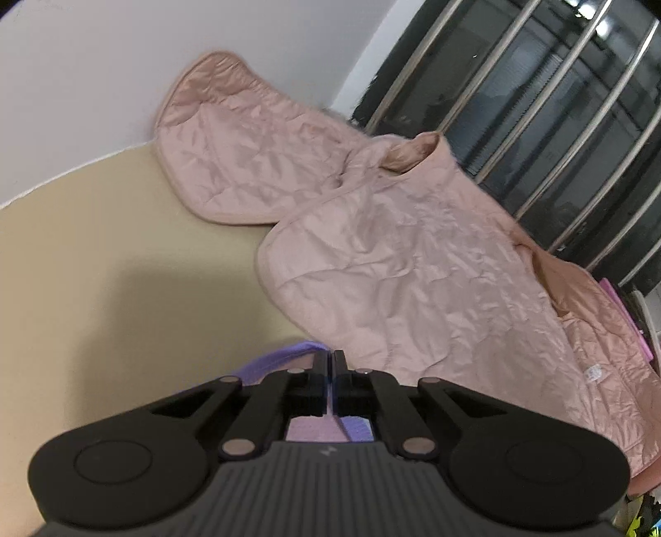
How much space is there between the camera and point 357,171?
336 millimetres

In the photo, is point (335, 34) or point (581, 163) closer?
point (335, 34)

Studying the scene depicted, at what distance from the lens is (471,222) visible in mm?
544

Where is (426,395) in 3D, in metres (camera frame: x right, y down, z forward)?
(0.028, 0.033, 0.082)

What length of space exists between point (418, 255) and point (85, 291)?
0.31 m

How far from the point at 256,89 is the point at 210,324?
0.35 m

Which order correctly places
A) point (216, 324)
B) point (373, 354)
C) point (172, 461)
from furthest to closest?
point (373, 354), point (216, 324), point (172, 461)

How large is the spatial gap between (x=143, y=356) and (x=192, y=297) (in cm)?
5.1

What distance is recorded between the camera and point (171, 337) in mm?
153

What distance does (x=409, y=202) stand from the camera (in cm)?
43.0

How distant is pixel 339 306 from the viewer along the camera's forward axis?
0.704ft

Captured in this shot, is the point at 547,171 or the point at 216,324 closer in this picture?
the point at 216,324

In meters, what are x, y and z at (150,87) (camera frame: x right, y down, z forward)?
(-0.170, -0.183, 0.212)

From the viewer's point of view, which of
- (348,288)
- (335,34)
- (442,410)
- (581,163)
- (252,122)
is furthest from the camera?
(581,163)

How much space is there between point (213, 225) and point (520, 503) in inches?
9.50

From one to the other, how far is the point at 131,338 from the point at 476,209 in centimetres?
64.7

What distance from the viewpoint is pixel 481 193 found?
0.60 m

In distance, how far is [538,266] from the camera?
0.58 metres

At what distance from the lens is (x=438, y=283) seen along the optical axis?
0.31m

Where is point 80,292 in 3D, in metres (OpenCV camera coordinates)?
(-0.146, 0.007, 0.137)

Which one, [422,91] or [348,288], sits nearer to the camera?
[348,288]

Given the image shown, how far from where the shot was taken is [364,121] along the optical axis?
686mm

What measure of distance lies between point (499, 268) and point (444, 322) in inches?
10.32
